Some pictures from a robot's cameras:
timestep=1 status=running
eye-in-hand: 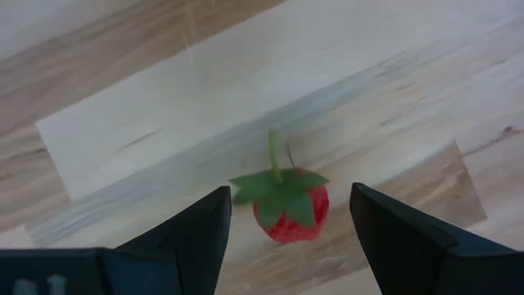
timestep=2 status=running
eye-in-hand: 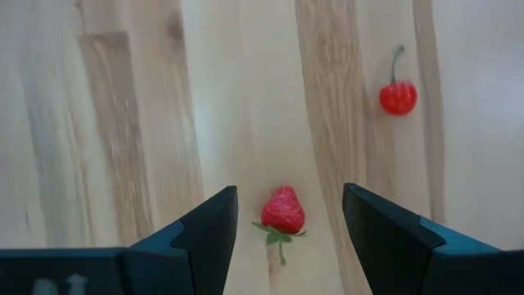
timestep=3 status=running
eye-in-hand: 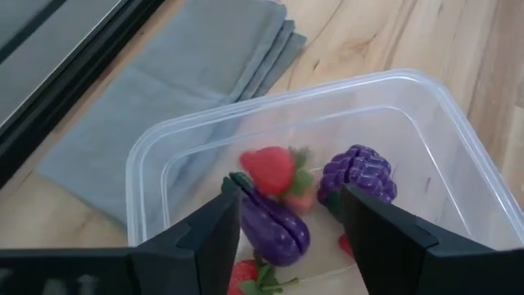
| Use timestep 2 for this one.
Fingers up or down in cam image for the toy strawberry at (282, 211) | down |
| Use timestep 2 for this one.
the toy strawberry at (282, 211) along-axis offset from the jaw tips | 7 cm |
